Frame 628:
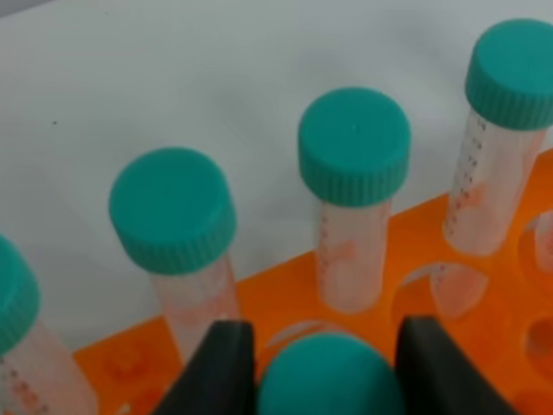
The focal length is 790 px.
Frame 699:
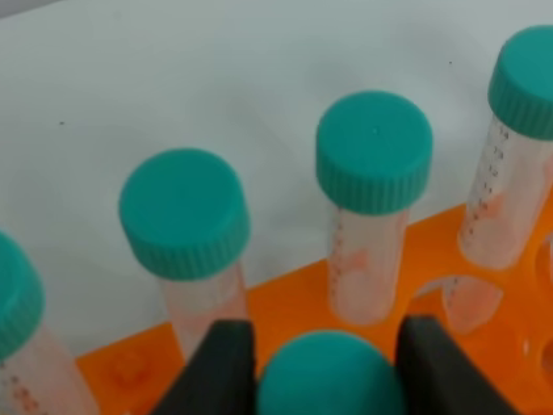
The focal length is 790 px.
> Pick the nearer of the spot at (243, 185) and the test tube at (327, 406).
test tube at (327, 406)
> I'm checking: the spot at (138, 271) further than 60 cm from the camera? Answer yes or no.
no
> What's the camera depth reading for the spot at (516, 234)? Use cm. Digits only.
19.1
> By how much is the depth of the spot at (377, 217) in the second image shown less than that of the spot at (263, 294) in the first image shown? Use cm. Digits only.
5.7
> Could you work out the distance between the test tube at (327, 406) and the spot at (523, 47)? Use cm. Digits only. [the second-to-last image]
8.9
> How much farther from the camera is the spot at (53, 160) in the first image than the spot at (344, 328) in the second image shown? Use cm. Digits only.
10.4
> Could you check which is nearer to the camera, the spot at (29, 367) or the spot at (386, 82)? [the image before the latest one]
spot at (29, 367)
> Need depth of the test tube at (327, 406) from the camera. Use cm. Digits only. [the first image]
10.3
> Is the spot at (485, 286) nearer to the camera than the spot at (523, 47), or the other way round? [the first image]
spot at (523, 47)
